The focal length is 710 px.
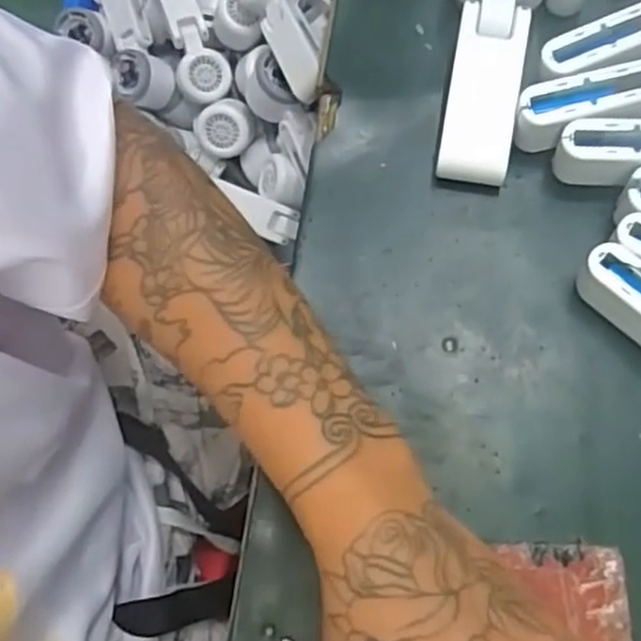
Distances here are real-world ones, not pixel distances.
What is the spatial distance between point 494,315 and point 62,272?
0.733 feet

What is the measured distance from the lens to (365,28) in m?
0.432

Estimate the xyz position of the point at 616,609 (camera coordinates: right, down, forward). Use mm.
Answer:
(132, 127, 314)

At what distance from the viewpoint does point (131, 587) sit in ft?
1.600

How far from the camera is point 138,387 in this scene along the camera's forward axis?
1.770 ft

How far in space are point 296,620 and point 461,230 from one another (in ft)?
0.743

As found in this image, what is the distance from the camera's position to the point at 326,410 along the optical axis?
0.304 metres

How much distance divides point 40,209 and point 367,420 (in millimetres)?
158

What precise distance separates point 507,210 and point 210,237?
0.177 meters

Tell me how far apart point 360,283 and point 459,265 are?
0.057m

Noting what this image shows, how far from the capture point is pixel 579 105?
370mm

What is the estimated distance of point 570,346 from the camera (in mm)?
387

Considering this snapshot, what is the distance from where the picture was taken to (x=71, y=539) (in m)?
0.397

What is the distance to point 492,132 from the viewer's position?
1.282 ft

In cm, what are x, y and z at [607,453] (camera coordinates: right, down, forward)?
(15.1, 6.9, 36.9)

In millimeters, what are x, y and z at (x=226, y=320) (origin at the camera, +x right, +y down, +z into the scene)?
(-40, -1, 317)

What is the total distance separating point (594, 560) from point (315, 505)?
0.431ft

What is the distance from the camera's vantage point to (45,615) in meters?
0.374
